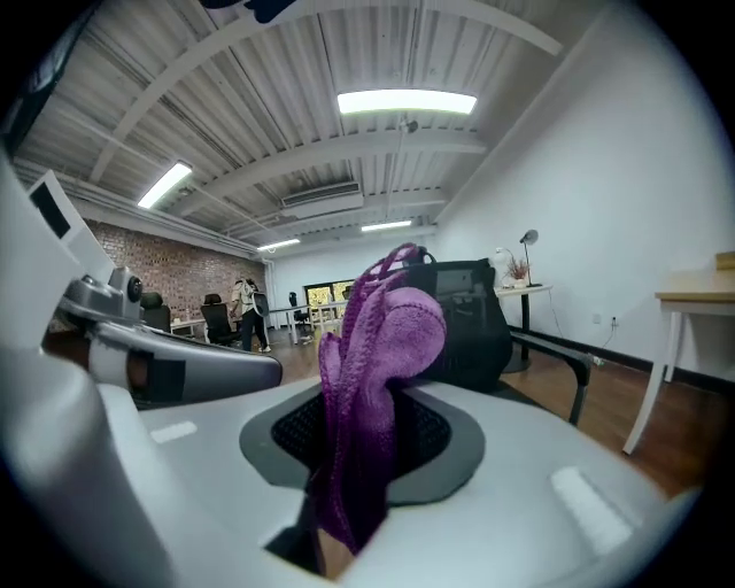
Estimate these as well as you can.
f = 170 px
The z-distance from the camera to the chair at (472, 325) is 1.9 ft.
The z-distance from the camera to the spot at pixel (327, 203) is 9.9 ft.
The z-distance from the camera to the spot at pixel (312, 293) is 17.7 ft.
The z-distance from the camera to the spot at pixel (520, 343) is 1.6 ft.
